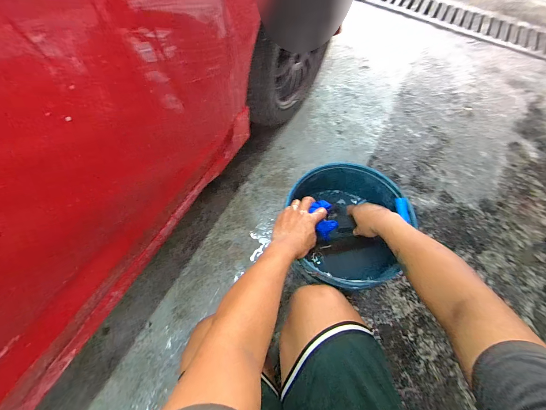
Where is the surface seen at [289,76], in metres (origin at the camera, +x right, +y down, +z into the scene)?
(0.062, -0.471, 0.924)

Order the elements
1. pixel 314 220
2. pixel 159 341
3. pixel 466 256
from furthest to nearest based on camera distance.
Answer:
pixel 466 256 > pixel 159 341 > pixel 314 220

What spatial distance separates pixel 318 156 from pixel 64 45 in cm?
87.2

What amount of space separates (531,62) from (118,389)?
2140mm

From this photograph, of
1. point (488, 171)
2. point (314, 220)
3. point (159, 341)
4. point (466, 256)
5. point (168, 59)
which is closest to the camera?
point (168, 59)

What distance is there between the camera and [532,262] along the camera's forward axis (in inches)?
36.48

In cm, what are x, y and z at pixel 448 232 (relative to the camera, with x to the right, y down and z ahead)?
(65.8, 10.2, 94.3)

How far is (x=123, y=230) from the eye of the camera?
566 mm

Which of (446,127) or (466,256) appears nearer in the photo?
(466,256)

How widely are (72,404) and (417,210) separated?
1.301 m

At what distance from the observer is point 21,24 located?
24.8cm

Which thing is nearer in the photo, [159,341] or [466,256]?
[159,341]

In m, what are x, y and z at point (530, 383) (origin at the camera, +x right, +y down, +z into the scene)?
(0.273, 0.189, 0.266)

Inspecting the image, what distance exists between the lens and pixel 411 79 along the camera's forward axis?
123.0 centimetres

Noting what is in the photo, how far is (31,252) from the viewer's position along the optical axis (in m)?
0.429

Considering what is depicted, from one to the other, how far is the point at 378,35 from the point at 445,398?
1.595m

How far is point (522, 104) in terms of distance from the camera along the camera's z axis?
127.1 cm

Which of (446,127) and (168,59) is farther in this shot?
(446,127)

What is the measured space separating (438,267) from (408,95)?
109.1 centimetres

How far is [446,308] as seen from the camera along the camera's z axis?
378mm

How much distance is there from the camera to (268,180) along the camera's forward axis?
995mm

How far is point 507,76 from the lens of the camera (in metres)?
1.265

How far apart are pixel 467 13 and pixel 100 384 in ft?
8.524
